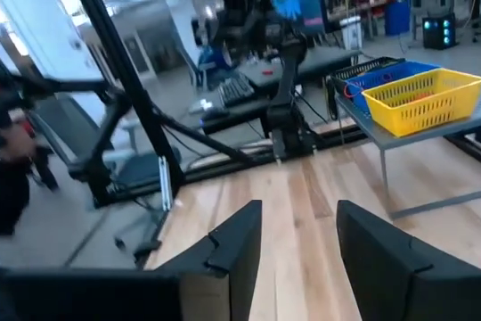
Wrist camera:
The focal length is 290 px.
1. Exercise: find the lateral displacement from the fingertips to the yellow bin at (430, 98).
22.5 centimetres right
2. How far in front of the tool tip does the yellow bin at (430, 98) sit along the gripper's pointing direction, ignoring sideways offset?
33.9 centimetres
